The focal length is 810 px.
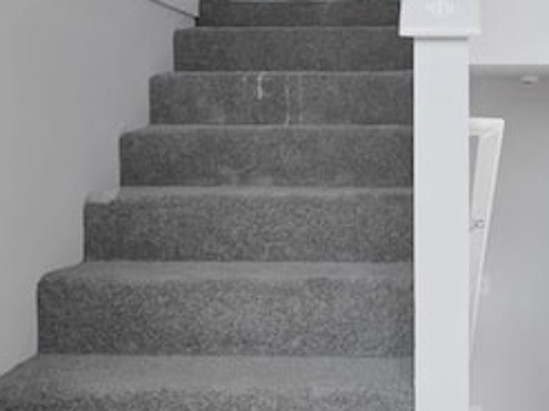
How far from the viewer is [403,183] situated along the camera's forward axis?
8.37ft

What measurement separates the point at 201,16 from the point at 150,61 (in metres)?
0.63

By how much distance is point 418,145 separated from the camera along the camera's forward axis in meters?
1.72

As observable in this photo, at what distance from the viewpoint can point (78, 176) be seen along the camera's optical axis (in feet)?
8.10

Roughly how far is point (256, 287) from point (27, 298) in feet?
1.81

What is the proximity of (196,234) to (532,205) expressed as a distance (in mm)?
2786

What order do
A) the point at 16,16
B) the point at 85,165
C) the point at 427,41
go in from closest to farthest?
the point at 427,41 < the point at 16,16 < the point at 85,165

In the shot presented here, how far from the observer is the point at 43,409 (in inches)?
76.8

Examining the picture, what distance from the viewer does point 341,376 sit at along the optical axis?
194cm

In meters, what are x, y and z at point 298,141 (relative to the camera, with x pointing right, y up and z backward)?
(0.08, 0.21, -2.65)

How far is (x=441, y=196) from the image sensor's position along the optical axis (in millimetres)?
1712

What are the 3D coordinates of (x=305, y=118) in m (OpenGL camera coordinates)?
(0.11, 0.31, -2.90)

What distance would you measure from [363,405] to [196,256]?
31.5 inches

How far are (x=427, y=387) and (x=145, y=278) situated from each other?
811mm

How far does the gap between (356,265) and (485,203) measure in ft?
1.42

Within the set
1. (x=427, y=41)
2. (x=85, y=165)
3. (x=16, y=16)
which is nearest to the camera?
(x=427, y=41)

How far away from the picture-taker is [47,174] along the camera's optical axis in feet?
7.50

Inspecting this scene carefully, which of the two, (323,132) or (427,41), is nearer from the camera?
(427,41)

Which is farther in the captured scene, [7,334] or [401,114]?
[401,114]

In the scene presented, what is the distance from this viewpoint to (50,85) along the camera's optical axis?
2287mm

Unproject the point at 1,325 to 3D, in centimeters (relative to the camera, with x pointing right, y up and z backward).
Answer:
(-61, -26, -209)

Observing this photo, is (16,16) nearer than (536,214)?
Yes

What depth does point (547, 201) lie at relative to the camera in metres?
4.62
